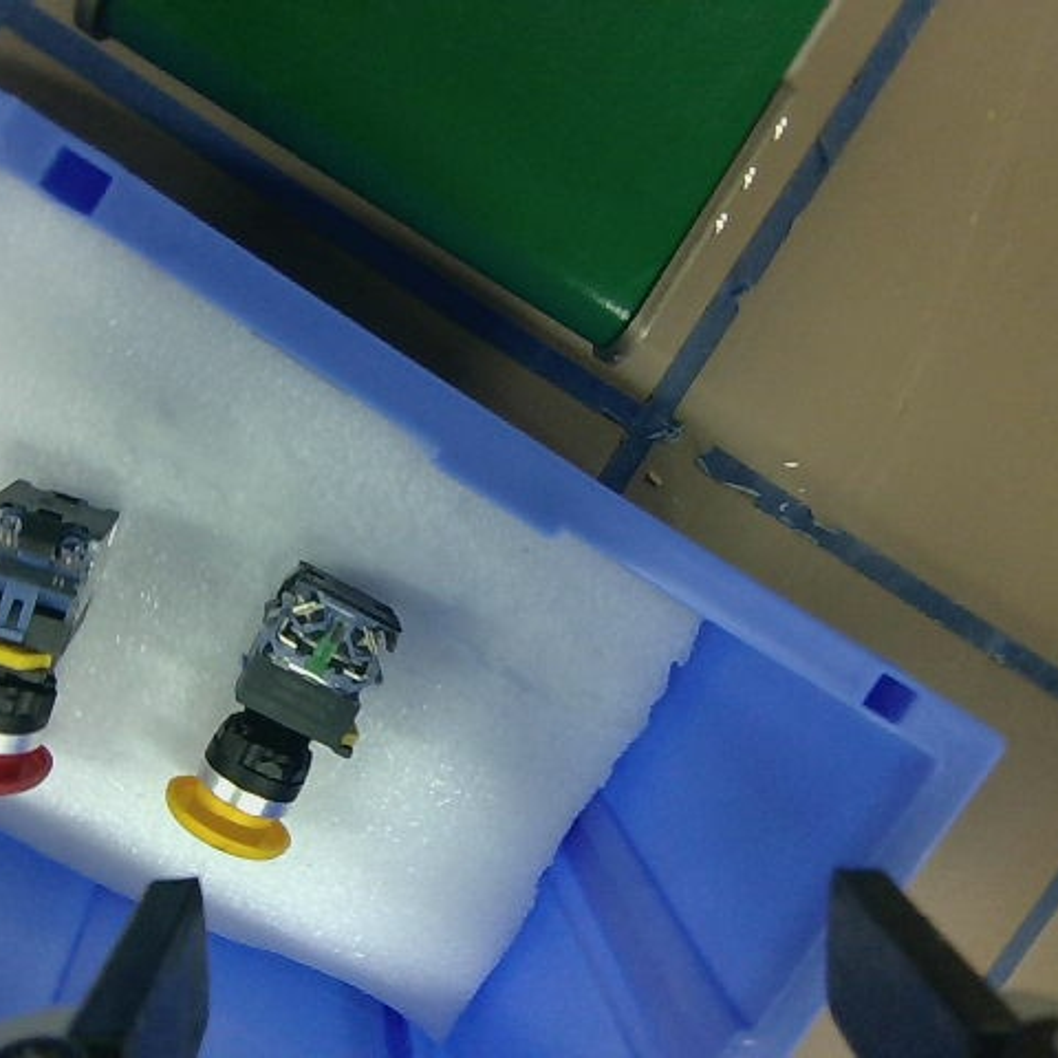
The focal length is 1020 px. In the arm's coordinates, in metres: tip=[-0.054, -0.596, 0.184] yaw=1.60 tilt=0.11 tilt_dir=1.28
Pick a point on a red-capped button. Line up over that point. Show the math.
Red-capped button: pixel (12, 640)
Spot straight below the gripper: (421, 649)
Gap right in the picture ≈ -0.109 m
Gap up in the picture ≈ 0.016 m
Picture right, in the arm's axes = (cos(yaw), sin(yaw)) = (cos(1.60), sin(1.60)) = (-0.029, 1.000)
Picture up, in the arm's axes = (-sin(yaw), cos(yaw)) = (-1.000, -0.029)
Move = gap right * picture right + gap up * picture up = -0.109 * (-0.029, 1.000) + 0.016 * (-1.000, -0.029) = (-0.013, -0.109) m
New position = tip + move = (-0.054, -0.596) + (-0.013, -0.109) = (-0.067, -0.705) m
Length of the move = sqrt((-0.013)^2 + (-0.109)^2) = 0.110 m
Lined up before moving (within 0.02 m)? 0.110 >= 0.02, so no
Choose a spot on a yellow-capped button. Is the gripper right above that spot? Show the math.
Yellow-capped button: pixel (287, 706)
Spot straight below the gripper: (421, 649)
Gap right in the picture ≈ -0.039 m
Gap up in the picture ≈ -0.008 m
Picture right, in the arm's axes = (cos(yaw), sin(yaw)) = (cos(1.60), sin(1.60)) = (-0.029, 1.000)
Picture up, in the arm's axes = (-sin(yaw), cos(yaw)) = (-1.000, -0.029)
Move = gap right * picture right + gap up * picture up = -0.039 * (-0.029, 1.000) + (-0.008) * (-1.000, -0.029) = (0.009, -0.039) m
New position = tip + move = (-0.054, -0.596) + (0.009, -0.039) = (-0.045, -0.635) m
Length of the move = sqrt(0.009^2 + (-0.039)^2) = 0.040 m
Lined up (within 0.02 m)? 0.040 >= 0.02, so no
